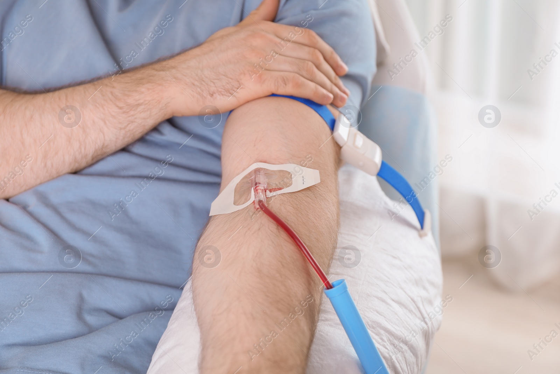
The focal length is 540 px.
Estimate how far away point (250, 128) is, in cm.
49.2
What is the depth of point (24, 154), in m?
0.531
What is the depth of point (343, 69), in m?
0.546
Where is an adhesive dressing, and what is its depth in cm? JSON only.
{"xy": [274, 185], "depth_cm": 44.8}
